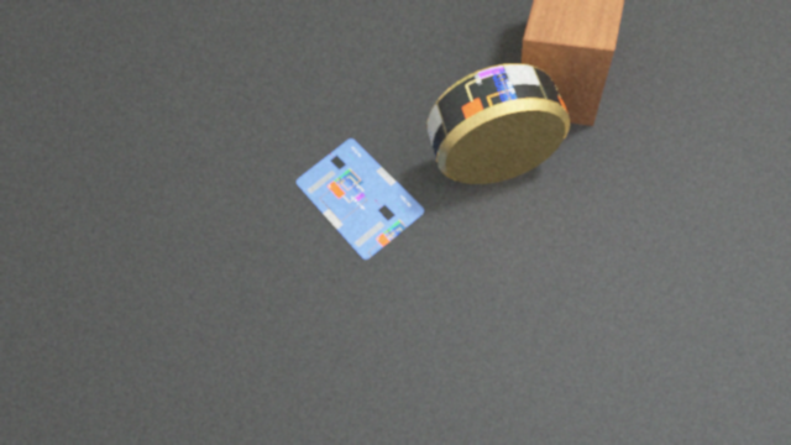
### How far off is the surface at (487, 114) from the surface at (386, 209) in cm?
11

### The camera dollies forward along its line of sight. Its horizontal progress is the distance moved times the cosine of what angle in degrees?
63

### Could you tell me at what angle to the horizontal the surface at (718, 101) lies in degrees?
0

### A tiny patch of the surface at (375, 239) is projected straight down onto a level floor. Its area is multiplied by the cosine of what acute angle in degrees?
0

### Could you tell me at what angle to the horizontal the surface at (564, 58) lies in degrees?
90

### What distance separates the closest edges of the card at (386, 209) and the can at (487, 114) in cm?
3

